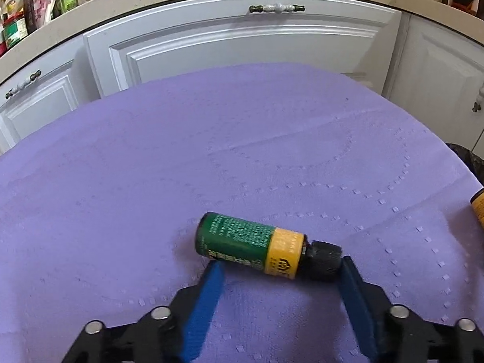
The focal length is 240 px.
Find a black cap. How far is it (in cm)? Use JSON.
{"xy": [323, 259], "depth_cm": 10.7}
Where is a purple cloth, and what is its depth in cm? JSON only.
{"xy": [77, 226], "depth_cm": 12.9}
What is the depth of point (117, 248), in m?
0.122
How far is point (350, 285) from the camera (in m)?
0.094
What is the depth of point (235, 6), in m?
0.353
